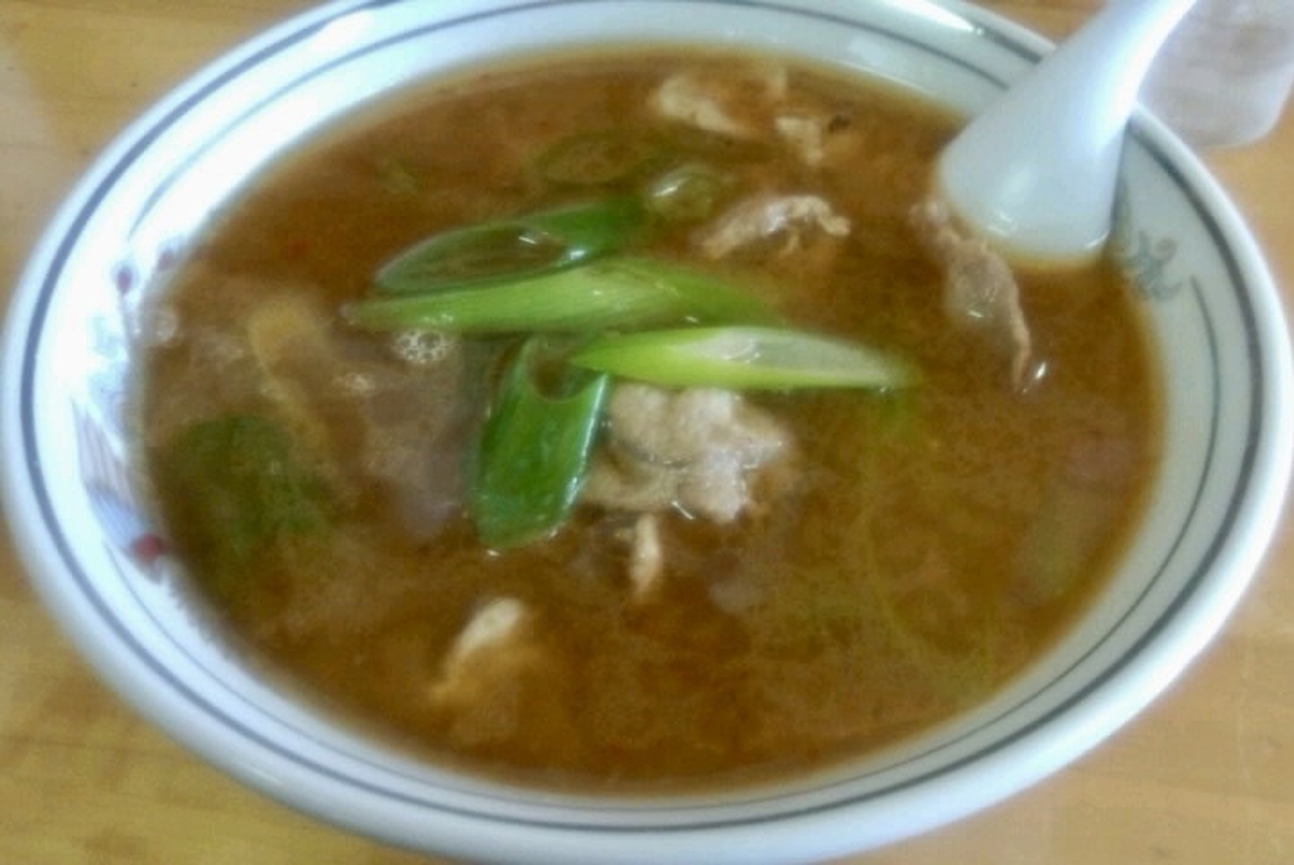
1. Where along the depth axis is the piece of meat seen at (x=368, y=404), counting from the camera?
12.6 inches from the camera.
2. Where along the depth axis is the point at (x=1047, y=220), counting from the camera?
13.2 inches from the camera.
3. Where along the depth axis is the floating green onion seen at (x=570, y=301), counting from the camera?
12.8 inches from the camera.
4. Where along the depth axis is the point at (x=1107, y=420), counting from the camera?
12.5 inches from the camera.
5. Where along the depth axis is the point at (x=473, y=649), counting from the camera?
11.5 inches from the camera.
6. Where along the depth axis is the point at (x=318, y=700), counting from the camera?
11.2 inches from the camera.
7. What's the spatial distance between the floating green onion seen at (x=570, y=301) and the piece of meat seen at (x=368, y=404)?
About 1.4 inches apart.
